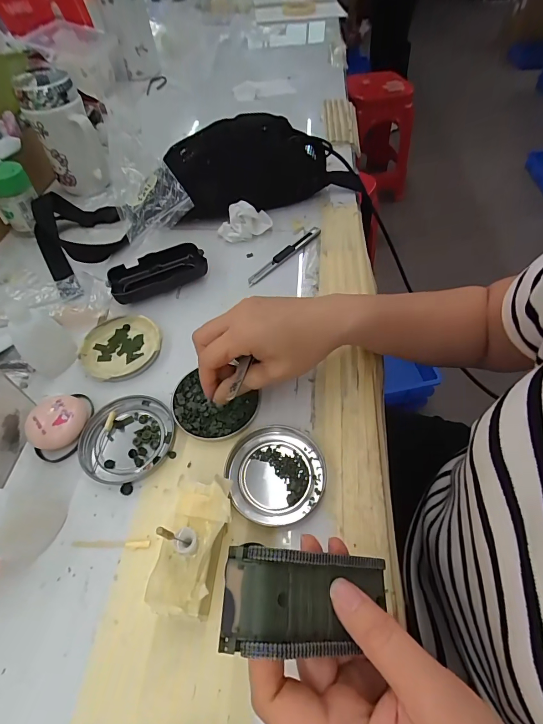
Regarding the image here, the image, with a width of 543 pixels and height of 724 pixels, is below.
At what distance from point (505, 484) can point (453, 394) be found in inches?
18.99

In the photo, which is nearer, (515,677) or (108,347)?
(515,677)

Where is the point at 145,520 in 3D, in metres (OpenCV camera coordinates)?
(-0.097, 0.122, 0.275)

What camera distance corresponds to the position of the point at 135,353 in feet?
1.21

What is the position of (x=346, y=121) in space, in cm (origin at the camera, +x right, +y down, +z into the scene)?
(13.6, -43.5, 64.4)

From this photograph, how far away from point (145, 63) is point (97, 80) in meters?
0.16

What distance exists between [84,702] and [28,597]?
0.08 meters

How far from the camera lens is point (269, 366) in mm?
282

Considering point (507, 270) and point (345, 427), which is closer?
point (345, 427)

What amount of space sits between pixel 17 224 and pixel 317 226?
405 mm

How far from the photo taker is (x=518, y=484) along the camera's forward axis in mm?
202

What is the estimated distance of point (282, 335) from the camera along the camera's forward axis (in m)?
0.27

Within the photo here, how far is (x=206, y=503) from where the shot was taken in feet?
0.82

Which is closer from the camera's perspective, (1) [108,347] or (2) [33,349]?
(2) [33,349]

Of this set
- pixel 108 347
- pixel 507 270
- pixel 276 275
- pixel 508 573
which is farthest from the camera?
pixel 507 270

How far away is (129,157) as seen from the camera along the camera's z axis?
1.593ft

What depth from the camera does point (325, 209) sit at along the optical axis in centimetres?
51.0

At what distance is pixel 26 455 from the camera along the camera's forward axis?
0.31 metres

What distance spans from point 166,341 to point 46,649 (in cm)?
25.8

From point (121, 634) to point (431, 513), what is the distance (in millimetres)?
285

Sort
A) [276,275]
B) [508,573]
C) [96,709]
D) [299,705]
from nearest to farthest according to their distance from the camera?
[299,705], [508,573], [96,709], [276,275]

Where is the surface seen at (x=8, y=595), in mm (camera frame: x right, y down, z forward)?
(-184, 164, 250)

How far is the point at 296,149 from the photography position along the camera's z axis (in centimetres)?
48.6
